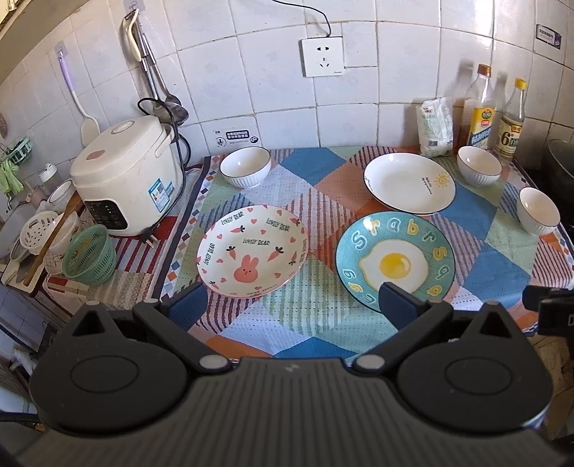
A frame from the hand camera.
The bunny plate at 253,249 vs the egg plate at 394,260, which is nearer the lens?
The egg plate
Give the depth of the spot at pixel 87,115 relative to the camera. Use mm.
599mm
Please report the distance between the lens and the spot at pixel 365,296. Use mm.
376mm
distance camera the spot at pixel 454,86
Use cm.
49.9cm
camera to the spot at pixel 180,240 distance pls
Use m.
0.531m
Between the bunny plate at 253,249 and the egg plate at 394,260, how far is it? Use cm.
24.9cm
